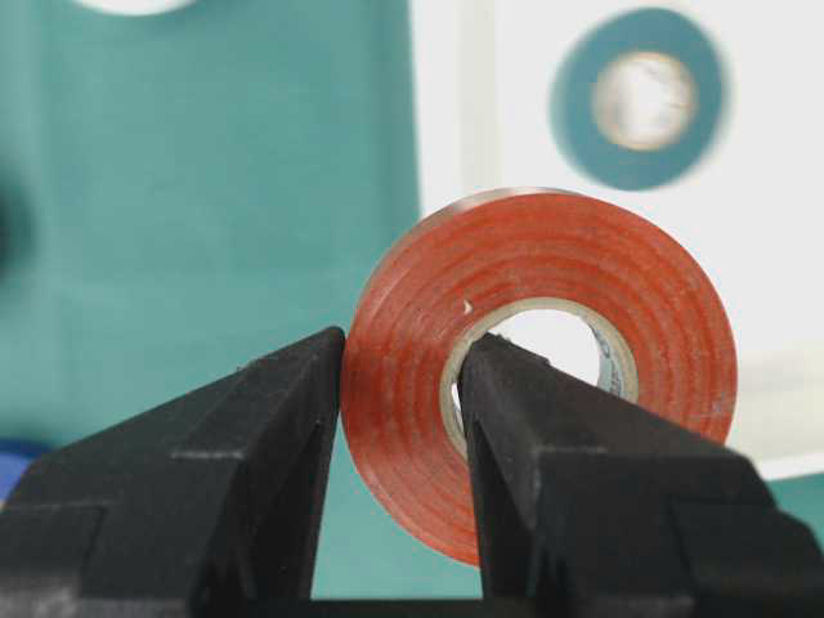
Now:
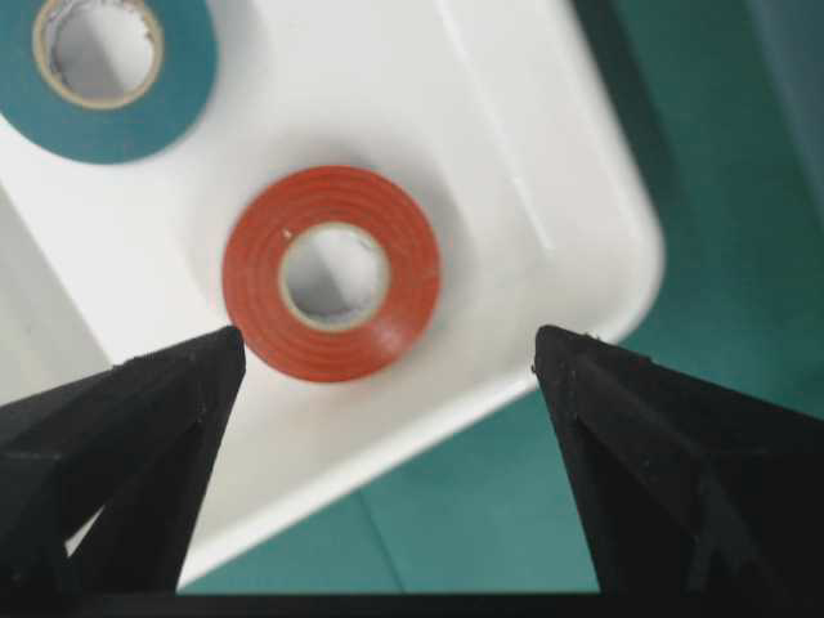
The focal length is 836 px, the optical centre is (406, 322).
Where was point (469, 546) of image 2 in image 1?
hidden
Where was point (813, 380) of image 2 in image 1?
out of view
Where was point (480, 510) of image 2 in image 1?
hidden
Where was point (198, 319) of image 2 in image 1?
hidden
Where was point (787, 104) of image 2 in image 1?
out of view
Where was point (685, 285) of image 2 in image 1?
out of view
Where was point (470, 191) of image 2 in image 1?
[809, 283]
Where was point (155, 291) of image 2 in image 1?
hidden
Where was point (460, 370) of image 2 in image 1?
[762, 418]
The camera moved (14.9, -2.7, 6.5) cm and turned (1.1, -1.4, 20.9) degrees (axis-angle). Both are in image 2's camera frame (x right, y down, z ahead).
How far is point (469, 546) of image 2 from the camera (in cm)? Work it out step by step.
Match in image 1: hidden, so can't triangulate
Depth by eye ≈ 32.6 cm
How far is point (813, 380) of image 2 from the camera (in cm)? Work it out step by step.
Match in image 1: out of view, so can't triangulate
Depth by eye ≈ 34.8 cm
